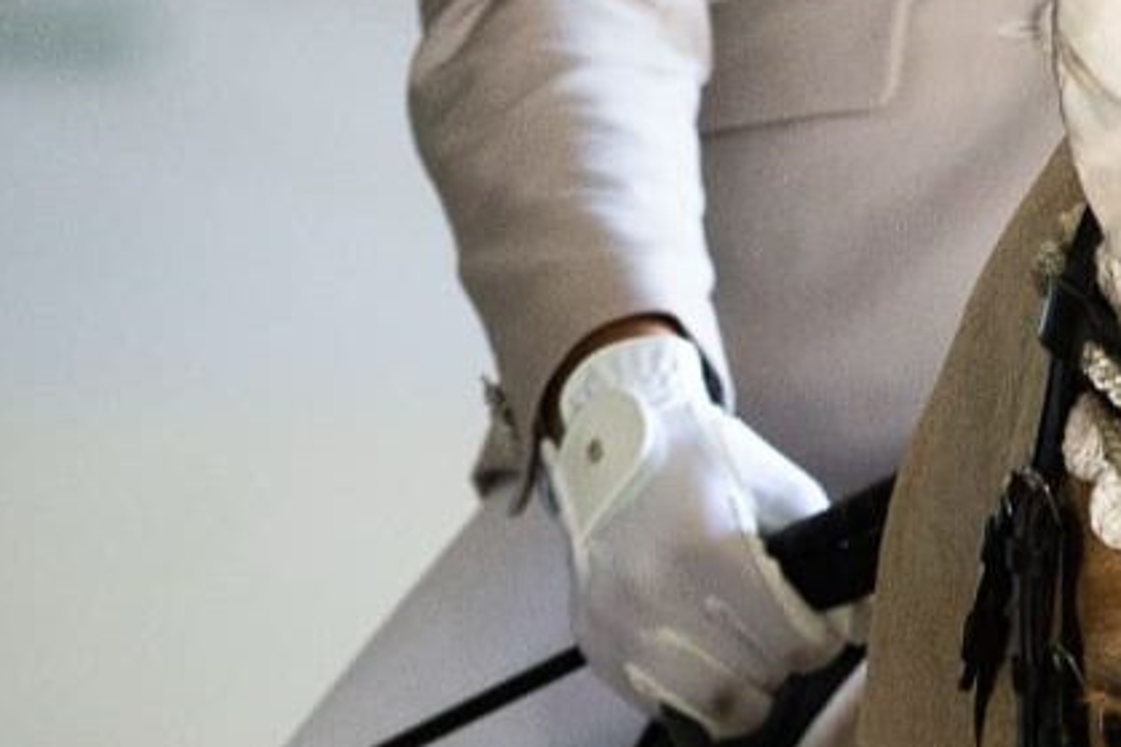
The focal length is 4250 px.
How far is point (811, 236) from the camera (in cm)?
184.4
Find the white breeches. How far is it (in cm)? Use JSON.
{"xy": [498, 609], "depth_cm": 190.3}
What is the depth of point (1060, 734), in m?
1.263
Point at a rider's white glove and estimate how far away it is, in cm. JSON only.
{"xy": [678, 539], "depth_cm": 156.3}
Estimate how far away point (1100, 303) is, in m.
1.267
